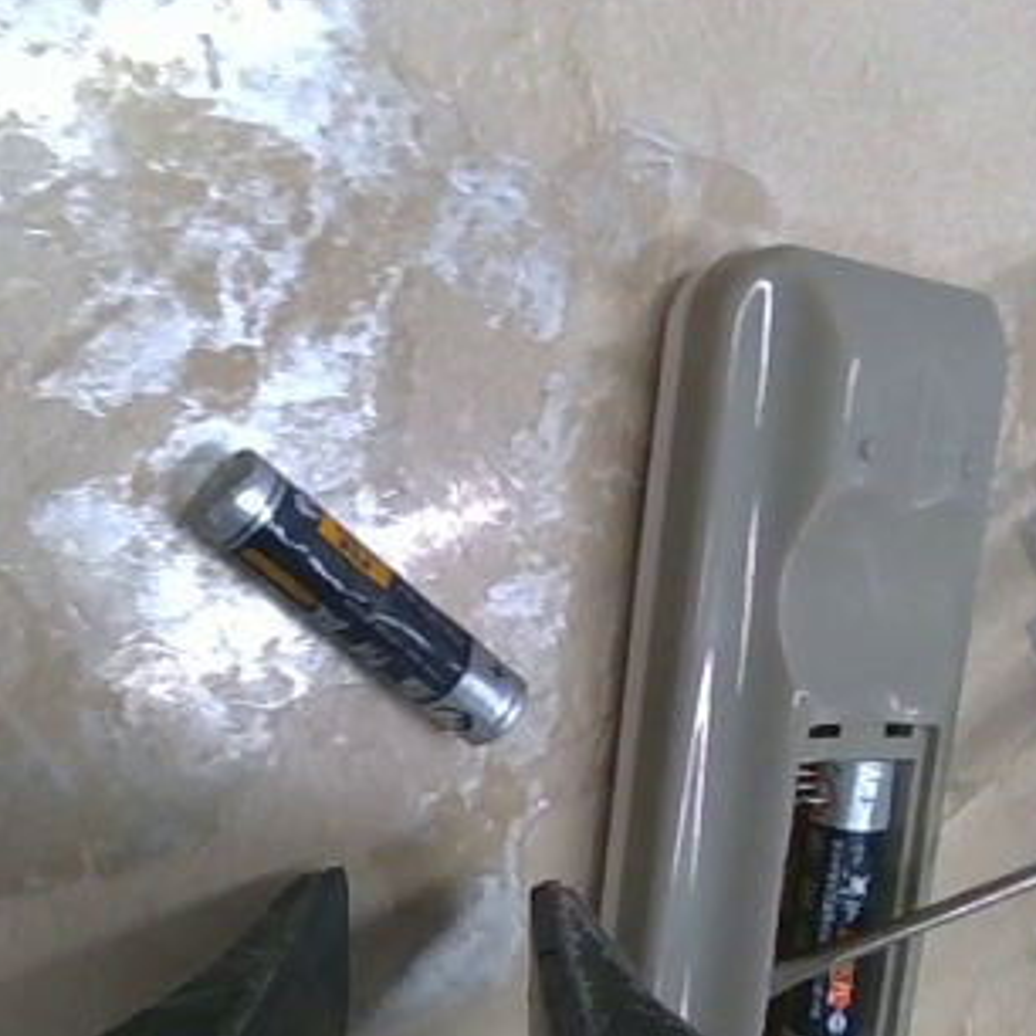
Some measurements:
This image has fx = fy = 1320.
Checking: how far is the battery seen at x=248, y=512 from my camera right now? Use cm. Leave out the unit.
13.0
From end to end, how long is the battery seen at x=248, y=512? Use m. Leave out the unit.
0.043
